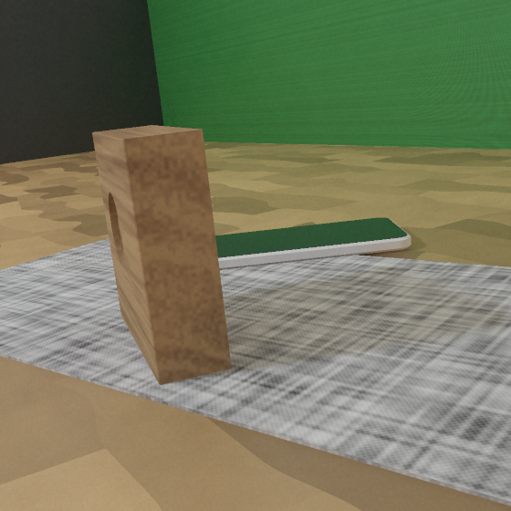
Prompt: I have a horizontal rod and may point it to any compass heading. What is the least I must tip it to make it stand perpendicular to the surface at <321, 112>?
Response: 0 degrees

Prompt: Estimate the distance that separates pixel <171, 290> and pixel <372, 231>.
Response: 0.235 m

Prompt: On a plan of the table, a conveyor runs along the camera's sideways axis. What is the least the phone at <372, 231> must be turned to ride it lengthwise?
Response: 2 degrees

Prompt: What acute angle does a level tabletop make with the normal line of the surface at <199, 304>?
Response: 0 degrees

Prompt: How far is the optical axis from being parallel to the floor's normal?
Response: 76 degrees

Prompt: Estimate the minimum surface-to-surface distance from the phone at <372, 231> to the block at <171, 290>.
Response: 0.066 m

